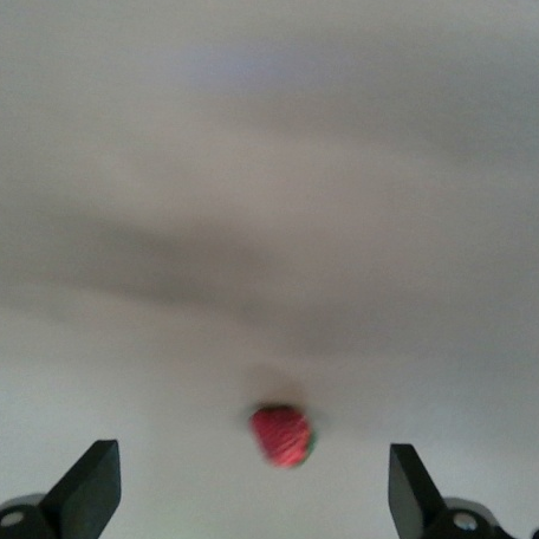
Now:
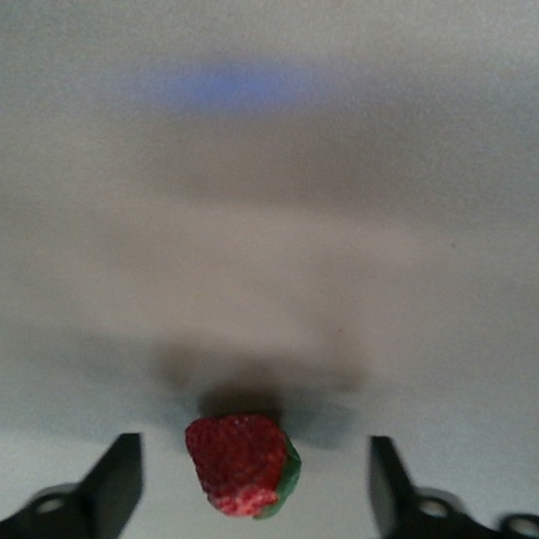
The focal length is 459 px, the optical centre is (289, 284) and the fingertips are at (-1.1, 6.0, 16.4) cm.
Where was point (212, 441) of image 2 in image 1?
[267, 426]
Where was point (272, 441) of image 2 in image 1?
[302, 425]
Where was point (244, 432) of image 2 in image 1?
[286, 421]
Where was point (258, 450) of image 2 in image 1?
[294, 431]
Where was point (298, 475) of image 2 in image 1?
[317, 442]
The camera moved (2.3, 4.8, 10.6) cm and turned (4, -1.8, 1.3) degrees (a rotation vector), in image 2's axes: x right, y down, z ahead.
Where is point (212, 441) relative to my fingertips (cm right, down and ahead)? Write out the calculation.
Match in image 1: (267, 426)
Lens distortion: small
With the camera's turn undone = (267, 426) rotated by (-4, 1.8, -1.3) degrees = (285, 462)
Shift in x = 285 − 212 = 73 px
Pixels from centre = 285 − 289 = -4 px
Depth = (focal length × move right − pixels from centre × move ahead) ÷ shift = (459 × 2.3 − (-4) × 10.6) ÷ 73 = (1055.7 − (-42.4)) ÷ 73 = 1098.1 ÷ 73 = 15.0 cm
Right of the camera = (x − centre x) × depth ÷ focal length = (212 − 289) × 15.0 ÷ 459 = -2.5 cm
Down from the camera = (y − centre y) × depth ÷ focal length = (441 − 284) × 15.0 ÷ 459 = 5.1 cm
From the fingertips = (right, down, depth) − fingertips = (-2.5, 5.1, 15.0) − (-1.1, 6.0, 16.4) = (-1.4, -0.9, -1.4) cm
If I closed now, would that point be between the fingertips? yes
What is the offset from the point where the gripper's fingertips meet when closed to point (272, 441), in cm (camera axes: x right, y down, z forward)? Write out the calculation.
Match in image 1: (302, 425)
Lens distortion: small
With the camera's turn undone = (302, 425) rotated by (-4, 1.8, -1.3) degrees = (321, 461)
Shift in x = 321 − 272 = 49 px
Pixels from centre = 321 − 289 = 32 px
Depth = (focal length × move right − pixels from centre × move ahead) ÷ shift = (459 × 2.3 − 32 × 10.6) ÷ 49 = (1055.7 − 339.2) ÷ 49 = 716.5 ÷ 49 = 14.6 cm
Right of the camera = (x − centre x) × depth ÷ focal length = (272 − 289) × 14.6 ÷ 459 = -0.5 cm
Down from the camera = (y − centre y) × depth ÷ focal length = (441 − 284) × 14.6 ÷ 459 = 5.0 cm
From the fingertips = (right, down, depth) − fingertips = (-0.5, 5.0, 14.6) − (-1.1, 6.0, 16.4) = (0.6, -1.0, -1.8) cm
If I closed now, would that point be between the fingertips? maybe
